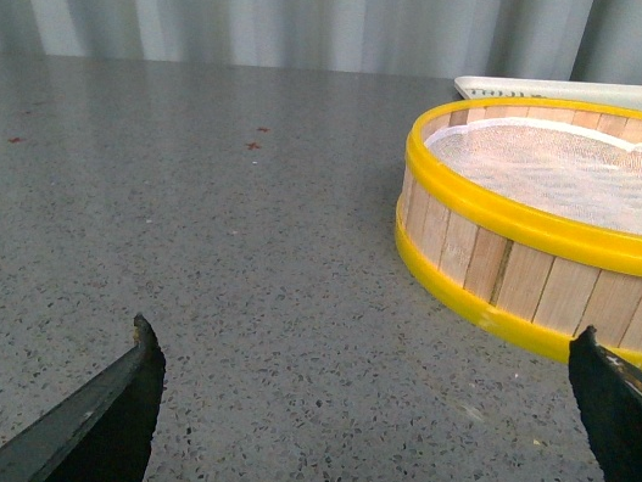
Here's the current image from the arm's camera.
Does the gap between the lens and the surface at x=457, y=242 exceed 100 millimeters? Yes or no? yes
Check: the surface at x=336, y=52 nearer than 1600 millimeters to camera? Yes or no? yes
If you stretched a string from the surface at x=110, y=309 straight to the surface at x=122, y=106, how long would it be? 365 millimeters
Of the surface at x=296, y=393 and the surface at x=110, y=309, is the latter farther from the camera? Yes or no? yes
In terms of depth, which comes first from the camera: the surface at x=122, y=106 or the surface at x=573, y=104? the surface at x=573, y=104
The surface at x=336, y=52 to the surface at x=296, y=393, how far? 631 millimeters
